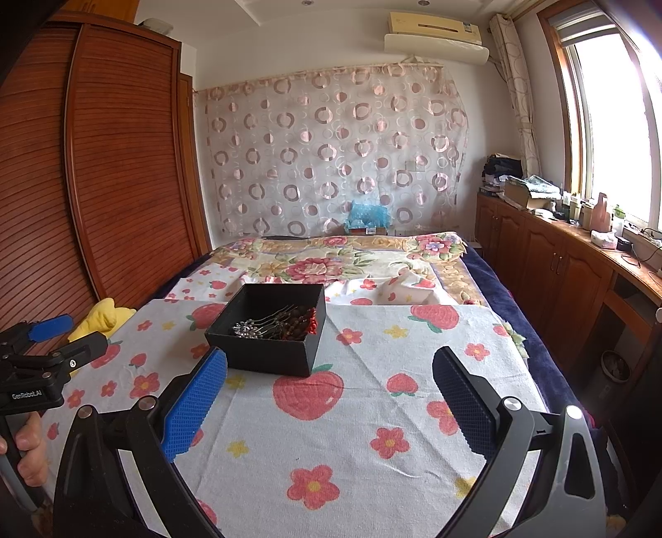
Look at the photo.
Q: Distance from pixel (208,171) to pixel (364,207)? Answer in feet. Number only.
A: 4.8
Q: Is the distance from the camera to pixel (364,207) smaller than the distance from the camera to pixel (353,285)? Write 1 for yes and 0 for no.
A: 0
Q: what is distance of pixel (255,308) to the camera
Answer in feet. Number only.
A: 1.3
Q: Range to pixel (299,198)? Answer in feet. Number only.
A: 6.9
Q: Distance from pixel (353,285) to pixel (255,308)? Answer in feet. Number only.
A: 2.2
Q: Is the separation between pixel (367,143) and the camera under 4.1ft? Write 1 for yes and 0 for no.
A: 0
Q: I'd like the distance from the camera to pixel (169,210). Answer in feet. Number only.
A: 3.6
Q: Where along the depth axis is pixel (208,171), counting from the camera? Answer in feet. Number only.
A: 6.7
